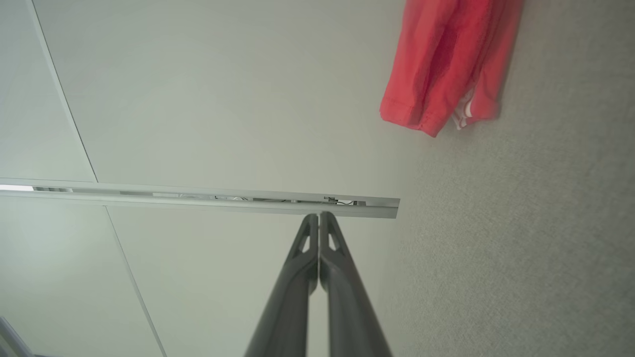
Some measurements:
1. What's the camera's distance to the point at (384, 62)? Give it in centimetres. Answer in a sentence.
From where the picture was taken, the point at (384, 62) is about 51.7 cm away.
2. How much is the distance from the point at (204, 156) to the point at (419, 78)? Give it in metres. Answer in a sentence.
The point at (204, 156) and the point at (419, 78) are 0.530 m apart.
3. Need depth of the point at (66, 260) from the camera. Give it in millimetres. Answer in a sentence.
From the lens, the point at (66, 260) is about 731 mm away.
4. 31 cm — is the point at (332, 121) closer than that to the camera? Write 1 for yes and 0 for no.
0
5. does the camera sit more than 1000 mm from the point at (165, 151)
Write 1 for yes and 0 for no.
0
